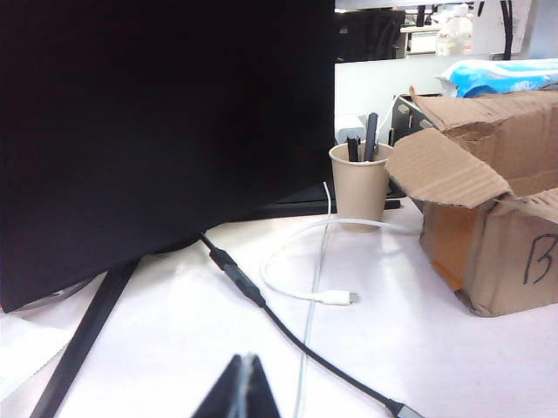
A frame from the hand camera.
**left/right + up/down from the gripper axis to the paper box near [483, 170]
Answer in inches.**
Right by 5.7 in; down by 1.2 in.

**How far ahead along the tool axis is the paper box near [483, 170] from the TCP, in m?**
Around 0.194 m.

